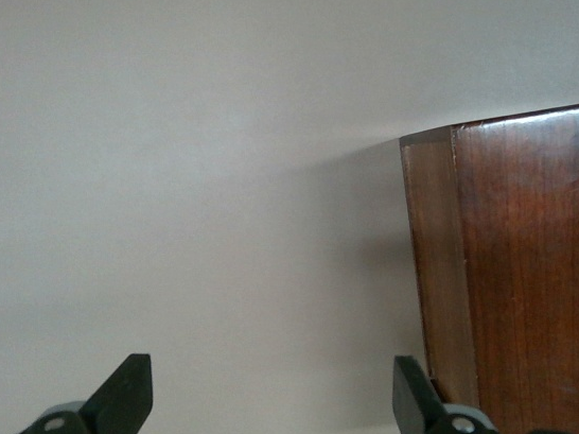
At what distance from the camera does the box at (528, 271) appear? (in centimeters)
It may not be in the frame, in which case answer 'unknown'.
about 33.8 centimetres

